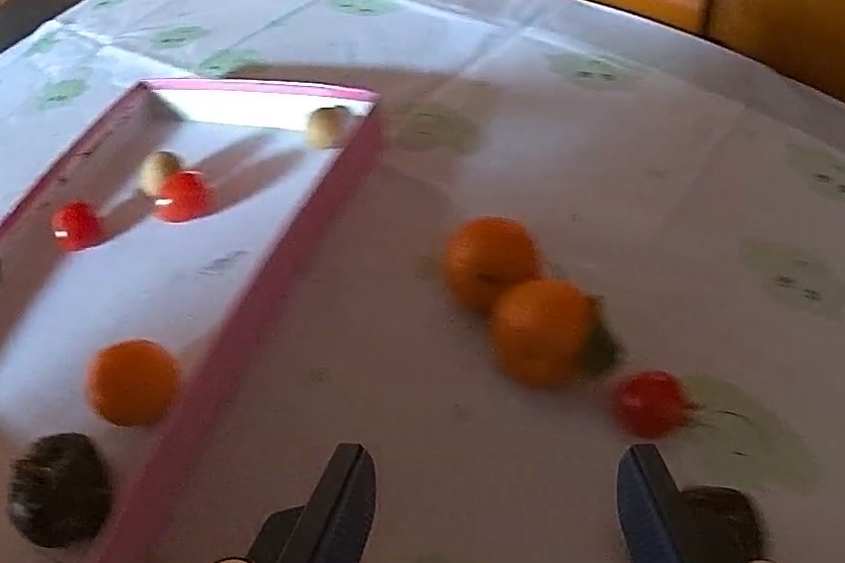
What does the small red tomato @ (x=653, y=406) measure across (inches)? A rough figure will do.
1
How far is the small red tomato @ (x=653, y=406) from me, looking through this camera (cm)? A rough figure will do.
21
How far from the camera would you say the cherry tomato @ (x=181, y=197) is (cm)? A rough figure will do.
27
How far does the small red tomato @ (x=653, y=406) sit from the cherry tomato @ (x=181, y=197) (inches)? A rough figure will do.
10
